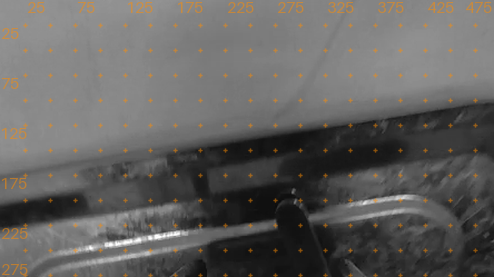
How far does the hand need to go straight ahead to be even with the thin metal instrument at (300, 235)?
Close to 0.014 meters.

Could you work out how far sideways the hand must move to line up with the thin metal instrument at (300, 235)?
Around 0.011 meters right.

